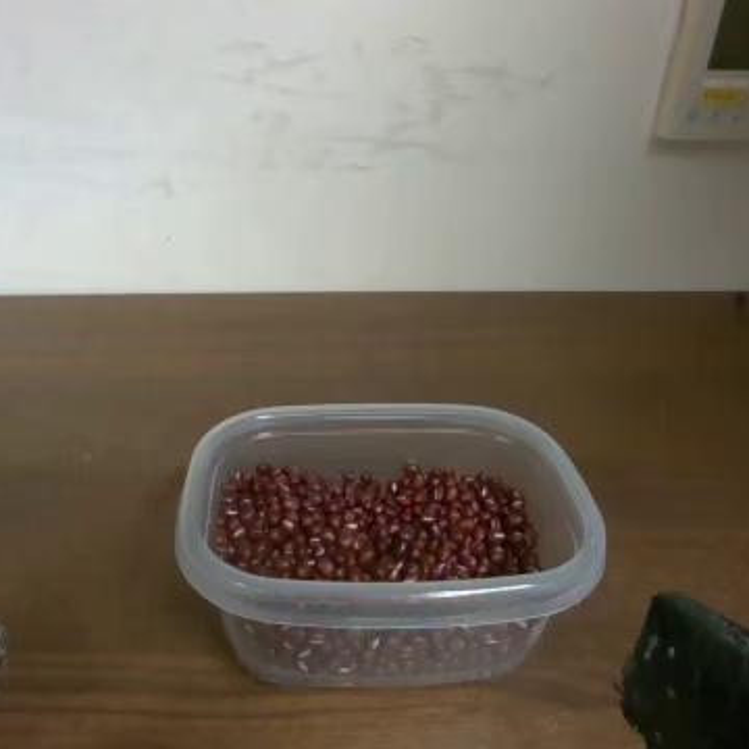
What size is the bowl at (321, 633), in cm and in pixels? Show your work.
Physical span ≈ 15.3 cm
Edge pixels: (177, 546), (604, 546)
Span in pixels = 604 − 177 = 427 px
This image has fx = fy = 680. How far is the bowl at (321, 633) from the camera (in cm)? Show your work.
Depth = focal length × physical span ÷ span in pixels = 680 × 15.3 ÷ 427 = 24.4 cm
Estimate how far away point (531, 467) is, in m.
0.299
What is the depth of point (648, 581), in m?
0.327
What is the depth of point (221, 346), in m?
0.534
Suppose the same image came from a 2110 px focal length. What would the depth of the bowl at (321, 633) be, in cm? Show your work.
Depth = focal length × physical span ÷ span in pixels = 2110 × 15.3 ÷ 427 = 75.6 cm
